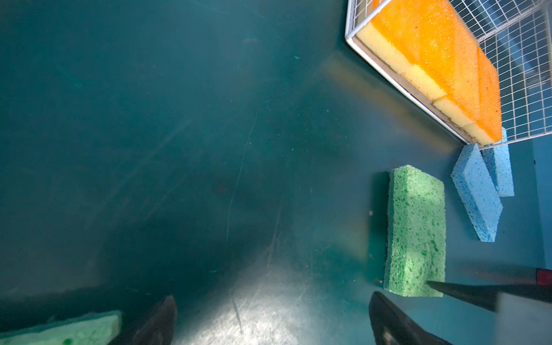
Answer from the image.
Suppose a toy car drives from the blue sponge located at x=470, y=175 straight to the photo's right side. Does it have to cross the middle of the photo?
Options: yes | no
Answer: no
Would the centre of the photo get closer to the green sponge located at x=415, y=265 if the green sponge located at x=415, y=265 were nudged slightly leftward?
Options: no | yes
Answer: yes
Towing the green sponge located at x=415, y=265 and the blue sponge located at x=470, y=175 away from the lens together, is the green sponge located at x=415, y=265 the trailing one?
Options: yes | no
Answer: yes
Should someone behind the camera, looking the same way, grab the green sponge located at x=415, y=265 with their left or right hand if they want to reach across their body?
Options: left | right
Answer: left
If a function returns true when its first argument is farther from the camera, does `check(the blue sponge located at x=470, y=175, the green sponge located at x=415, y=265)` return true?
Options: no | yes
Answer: yes
